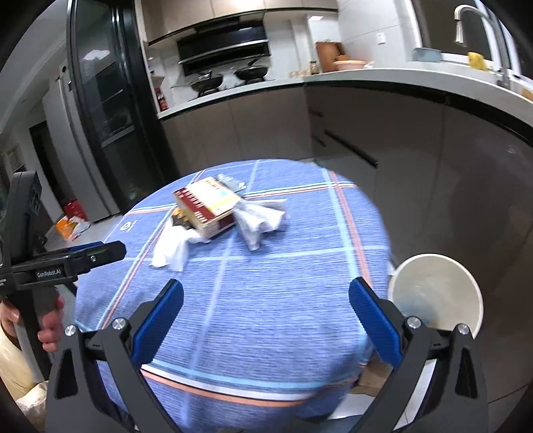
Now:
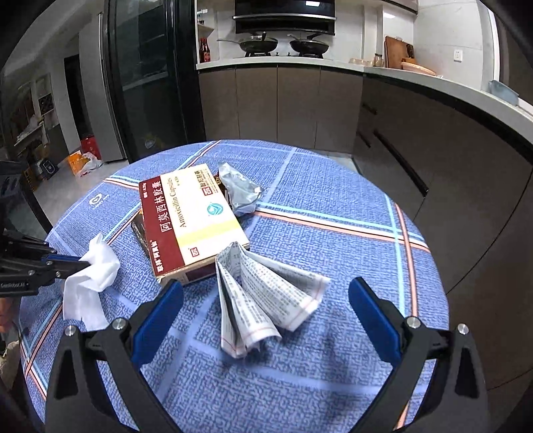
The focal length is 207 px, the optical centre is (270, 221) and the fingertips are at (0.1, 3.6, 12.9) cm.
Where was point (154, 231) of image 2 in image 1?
[194, 208]
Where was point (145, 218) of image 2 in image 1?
[186, 205]
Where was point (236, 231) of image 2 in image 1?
[238, 199]
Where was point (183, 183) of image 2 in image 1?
[201, 187]
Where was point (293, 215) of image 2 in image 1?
[266, 193]
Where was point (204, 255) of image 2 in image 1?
[225, 210]
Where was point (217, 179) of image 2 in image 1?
[219, 181]
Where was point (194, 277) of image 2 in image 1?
[222, 224]
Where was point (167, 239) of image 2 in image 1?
[203, 209]
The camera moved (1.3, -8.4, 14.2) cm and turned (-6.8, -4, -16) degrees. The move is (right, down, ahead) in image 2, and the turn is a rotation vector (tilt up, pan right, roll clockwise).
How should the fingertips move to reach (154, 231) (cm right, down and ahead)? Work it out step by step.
Same point in image 1: (194, 208)
Lens distortion: too large to triangulate
Depth by eye ≈ 13.7 cm
Right of the camera ≈ -8.7 cm
Down from the camera ≈ 0.8 cm
Offset = (right, down, depth) − fingertips = (-8.7, 0.8, 13.7) − (0.1, 3.6, 12.9) = (-8.8, -2.8, 0.8) cm
Would the fingertips close on that exact spot? no
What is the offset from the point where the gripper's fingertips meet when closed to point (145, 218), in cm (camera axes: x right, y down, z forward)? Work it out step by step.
Same point in image 1: (186, 205)
Lens distortion: too large to triangulate
Depth by eye ≈ 14.3 cm
Right of the camera ≈ -10.0 cm
Down from the camera ≈ -0.2 cm
Offset = (right, down, depth) − fingertips = (-10.0, -0.2, 14.3) − (0.1, 3.6, 12.9) = (-10.1, -3.8, 1.4) cm
Would the fingertips close on that exact spot? no
